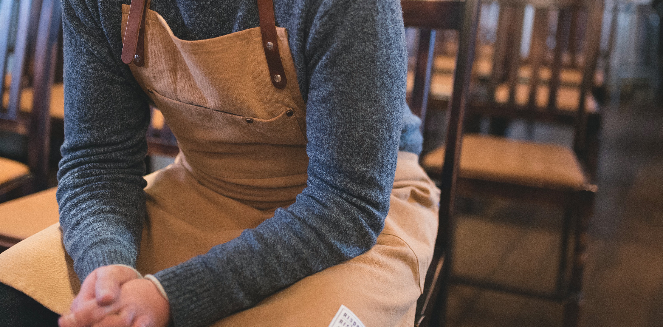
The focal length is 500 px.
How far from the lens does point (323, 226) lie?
1.62 feet

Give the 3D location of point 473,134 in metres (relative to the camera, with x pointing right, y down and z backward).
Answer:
(0.47, -0.09, -1.62)

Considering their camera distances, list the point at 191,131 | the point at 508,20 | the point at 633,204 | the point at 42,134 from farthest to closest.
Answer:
1. the point at 633,204
2. the point at 508,20
3. the point at 42,134
4. the point at 191,131

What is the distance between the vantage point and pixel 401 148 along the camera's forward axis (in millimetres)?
701

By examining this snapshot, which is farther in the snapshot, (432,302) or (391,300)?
(432,302)

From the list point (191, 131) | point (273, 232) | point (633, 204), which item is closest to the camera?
point (273, 232)

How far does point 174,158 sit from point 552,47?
9.25ft

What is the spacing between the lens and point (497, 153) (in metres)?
1.23

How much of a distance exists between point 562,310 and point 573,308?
0.31 m

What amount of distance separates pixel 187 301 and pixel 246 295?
0.18 ft

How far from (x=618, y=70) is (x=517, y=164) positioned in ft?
12.3

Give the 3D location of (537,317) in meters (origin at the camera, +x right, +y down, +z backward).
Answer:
(0.53, 0.40, -1.28)

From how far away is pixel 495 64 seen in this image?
4.85ft

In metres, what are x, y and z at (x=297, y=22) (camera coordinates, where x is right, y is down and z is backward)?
(-0.03, -0.14, -0.50)

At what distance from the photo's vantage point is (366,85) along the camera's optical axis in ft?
1.55

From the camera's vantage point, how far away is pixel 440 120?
3301 mm

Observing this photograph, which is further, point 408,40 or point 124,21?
point 408,40

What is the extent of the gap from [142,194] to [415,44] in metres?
1.05

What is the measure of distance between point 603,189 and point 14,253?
2334 mm

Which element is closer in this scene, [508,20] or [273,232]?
[273,232]

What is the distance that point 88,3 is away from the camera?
565mm

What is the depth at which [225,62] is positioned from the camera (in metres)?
0.54

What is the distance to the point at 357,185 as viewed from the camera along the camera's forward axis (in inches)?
19.3
